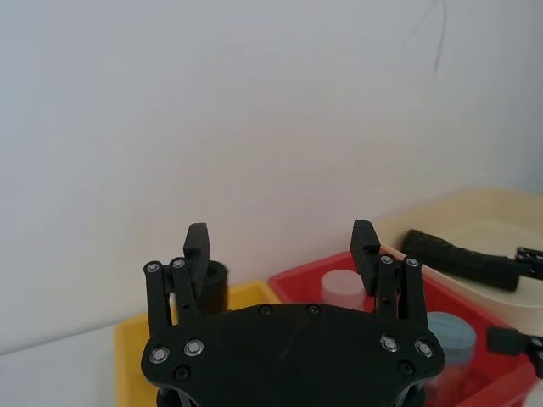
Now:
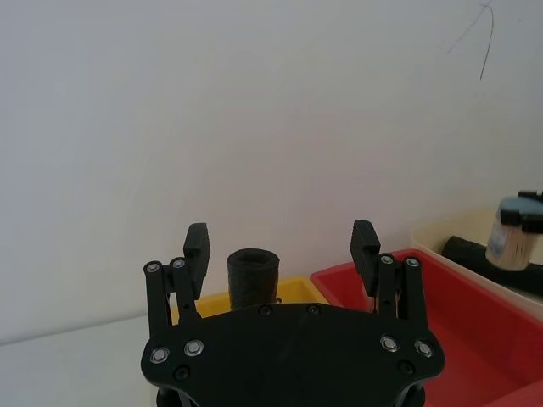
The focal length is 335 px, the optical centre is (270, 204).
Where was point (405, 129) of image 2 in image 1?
[361, 123]
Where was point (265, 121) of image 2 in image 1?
[214, 116]
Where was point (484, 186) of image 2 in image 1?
[440, 179]
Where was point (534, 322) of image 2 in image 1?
[488, 318]
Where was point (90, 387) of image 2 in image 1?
out of view
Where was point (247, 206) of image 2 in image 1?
[197, 208]
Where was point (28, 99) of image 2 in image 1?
out of view
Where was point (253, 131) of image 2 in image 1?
[200, 127]
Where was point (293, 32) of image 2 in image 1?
[240, 19]
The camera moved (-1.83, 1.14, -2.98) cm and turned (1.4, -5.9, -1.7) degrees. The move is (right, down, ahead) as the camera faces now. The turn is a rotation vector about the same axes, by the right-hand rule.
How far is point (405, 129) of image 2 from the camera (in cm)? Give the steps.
Same point in image 1: (361, 123)
Lens distortion: small
Without the rotation = (361, 123) rotated by (-1.4, 5.9, 1.7) degrees = (401, 132)
Parallax in x = 401 − 405 = -4 px, too small to triangulate
Estimated depth ≈ 54.3 cm
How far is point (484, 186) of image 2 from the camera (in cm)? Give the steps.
Same point in image 1: (440, 179)
Lens distortion: small
Without the rotation = (440, 179) rotated by (-1.4, 5.9, 1.7) degrees = (486, 192)
Parallax in y = 192 − 186 = 6 px, too small to triangulate
Estimated depth ≈ 63.4 cm
